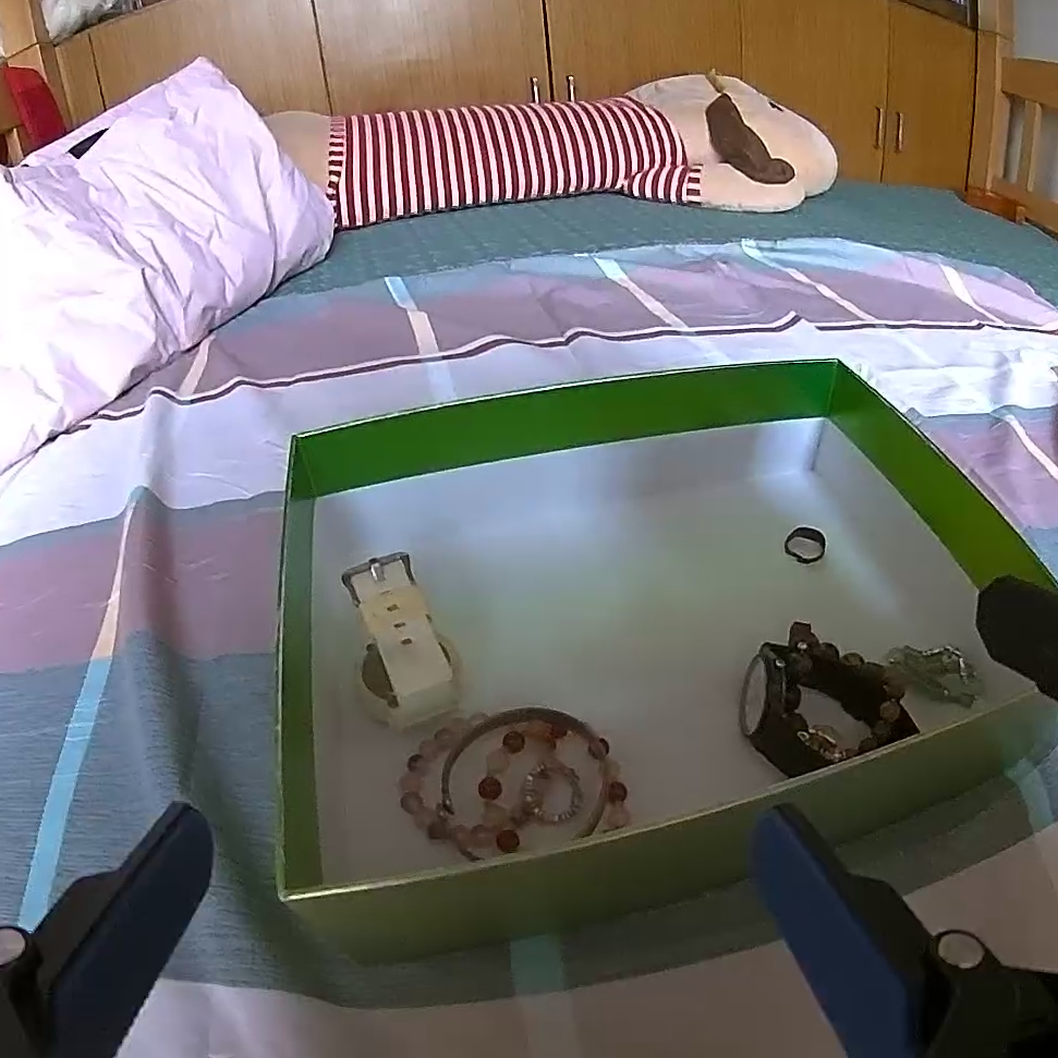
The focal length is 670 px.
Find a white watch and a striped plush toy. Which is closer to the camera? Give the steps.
White watch: at (402, 644), depth: about 21.5 cm
Striped plush toy: at (544, 148), depth: about 77.1 cm
Comparison: 21.5 < 77.1
Answer: white watch
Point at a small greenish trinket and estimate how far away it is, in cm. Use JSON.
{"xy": [931, 673], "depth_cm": 23.5}
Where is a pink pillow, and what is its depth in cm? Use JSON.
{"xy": [77, 264], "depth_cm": 43.8}
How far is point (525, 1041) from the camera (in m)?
0.17
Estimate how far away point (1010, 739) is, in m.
0.18
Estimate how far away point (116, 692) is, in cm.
28.4
